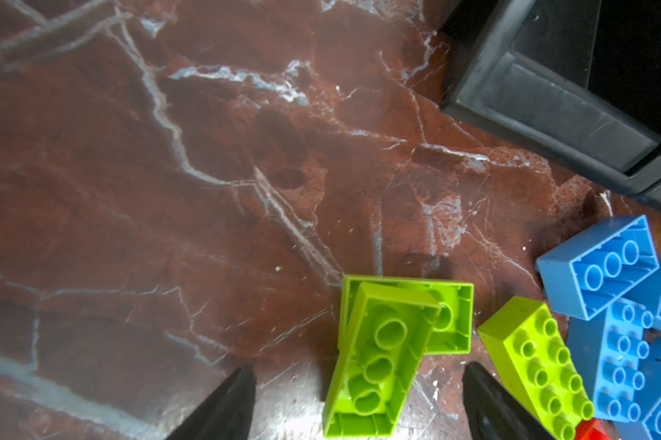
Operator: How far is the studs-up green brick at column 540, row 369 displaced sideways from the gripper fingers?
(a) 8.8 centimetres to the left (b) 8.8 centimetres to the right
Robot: b
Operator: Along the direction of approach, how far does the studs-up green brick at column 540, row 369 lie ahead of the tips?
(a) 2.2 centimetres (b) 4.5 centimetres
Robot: a
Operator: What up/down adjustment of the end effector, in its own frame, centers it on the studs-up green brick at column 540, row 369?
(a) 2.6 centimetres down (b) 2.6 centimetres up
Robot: a
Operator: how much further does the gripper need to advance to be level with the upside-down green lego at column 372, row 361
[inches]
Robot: 0.3 inches
